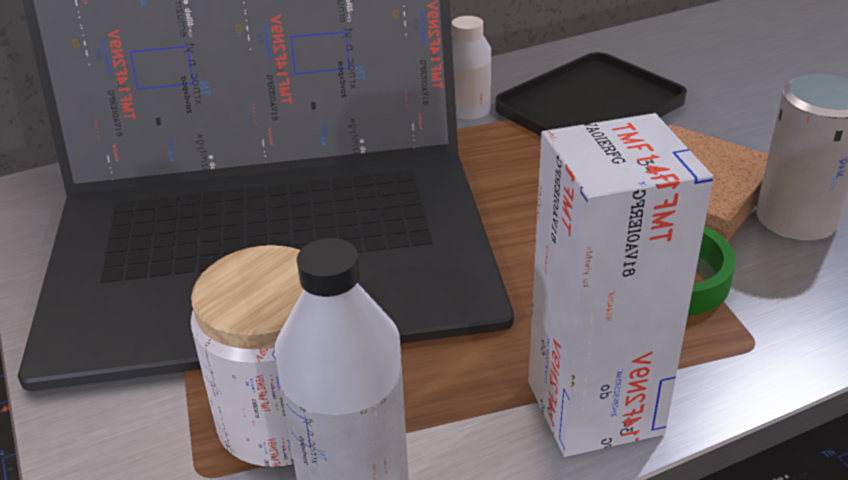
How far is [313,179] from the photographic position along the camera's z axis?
83.6 cm

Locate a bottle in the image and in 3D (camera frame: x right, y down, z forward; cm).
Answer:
(341, 373), at (-4.1, 6.6, 46.3)

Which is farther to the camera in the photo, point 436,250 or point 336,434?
point 436,250

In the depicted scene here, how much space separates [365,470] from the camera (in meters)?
0.505

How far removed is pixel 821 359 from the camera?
65.4 centimetres

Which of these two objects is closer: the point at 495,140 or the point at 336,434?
the point at 336,434

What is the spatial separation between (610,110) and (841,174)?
0.267m

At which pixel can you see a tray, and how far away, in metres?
[589, 94], 0.964 metres

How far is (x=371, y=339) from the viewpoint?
46.8cm

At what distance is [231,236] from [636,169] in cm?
39.2

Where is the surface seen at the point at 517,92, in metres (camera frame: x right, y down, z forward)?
(0.097, -0.153, 0.965)

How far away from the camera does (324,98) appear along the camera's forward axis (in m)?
0.830

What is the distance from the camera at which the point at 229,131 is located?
82.8 centimetres

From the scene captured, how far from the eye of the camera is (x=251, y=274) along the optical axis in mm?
562

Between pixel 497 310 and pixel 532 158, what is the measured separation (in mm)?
232

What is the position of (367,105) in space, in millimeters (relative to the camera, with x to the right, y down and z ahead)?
(-51, -121, 837)

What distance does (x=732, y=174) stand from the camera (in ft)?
2.617

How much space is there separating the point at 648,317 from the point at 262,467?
260mm

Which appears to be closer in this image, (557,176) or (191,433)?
(557,176)
